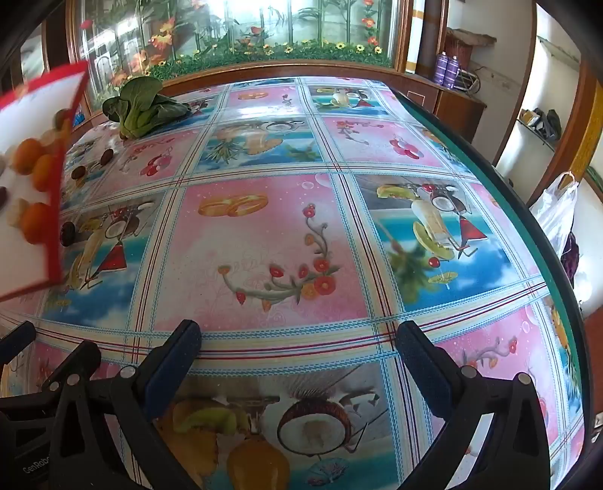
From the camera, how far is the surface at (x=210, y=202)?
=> 17.0 cm, roughly.
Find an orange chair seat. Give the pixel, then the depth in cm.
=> I'd need a view that shows the orange chair seat, and this one doesn't.
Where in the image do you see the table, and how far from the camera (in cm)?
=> (x=263, y=234), 15.2 cm
